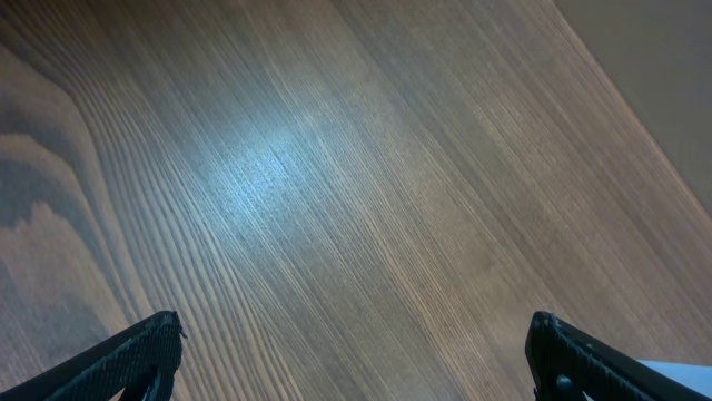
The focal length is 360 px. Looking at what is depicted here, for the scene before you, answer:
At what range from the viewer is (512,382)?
34.0 centimetres

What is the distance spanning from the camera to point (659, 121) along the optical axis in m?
0.447

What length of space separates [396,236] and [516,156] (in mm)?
171

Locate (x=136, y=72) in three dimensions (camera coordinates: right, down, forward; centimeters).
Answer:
(-21.3, -12.4, 34.5)

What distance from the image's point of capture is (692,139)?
45.5 centimetres

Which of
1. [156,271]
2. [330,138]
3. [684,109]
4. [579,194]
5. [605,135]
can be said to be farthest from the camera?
[684,109]

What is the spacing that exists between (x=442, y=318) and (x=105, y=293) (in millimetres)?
295

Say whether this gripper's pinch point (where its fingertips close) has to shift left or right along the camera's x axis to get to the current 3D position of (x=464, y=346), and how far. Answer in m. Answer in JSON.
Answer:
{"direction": "right", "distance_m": 0.103}

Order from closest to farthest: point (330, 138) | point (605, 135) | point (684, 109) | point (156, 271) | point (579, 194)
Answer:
point (156, 271) < point (330, 138) < point (579, 194) < point (605, 135) < point (684, 109)

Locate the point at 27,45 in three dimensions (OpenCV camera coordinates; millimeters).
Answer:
(-306, -146, 333)

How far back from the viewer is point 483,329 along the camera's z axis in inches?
13.68

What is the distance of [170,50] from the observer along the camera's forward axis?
357 millimetres

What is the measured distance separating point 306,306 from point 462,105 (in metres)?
0.273

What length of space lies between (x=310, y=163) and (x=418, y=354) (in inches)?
8.14

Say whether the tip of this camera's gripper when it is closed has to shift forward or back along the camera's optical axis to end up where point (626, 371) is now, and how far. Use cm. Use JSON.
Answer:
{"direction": "back", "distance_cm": 3.2}

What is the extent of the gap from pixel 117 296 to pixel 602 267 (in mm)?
475

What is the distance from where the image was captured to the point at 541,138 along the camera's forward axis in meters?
0.415

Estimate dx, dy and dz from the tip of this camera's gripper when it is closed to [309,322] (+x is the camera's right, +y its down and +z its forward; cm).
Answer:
(-4.1, 7.3, 22.5)

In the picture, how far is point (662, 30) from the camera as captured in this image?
49.3cm

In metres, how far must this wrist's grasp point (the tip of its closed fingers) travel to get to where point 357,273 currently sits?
0.245

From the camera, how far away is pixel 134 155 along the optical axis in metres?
0.327

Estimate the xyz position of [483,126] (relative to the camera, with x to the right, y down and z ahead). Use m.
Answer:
(0.142, -0.084, 0.404)

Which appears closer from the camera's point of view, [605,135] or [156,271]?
[156,271]

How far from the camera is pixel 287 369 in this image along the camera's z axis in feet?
1.009

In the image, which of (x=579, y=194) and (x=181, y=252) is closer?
(x=181, y=252)

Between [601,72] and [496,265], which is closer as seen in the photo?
[496,265]

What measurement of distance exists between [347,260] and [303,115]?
0.498ft
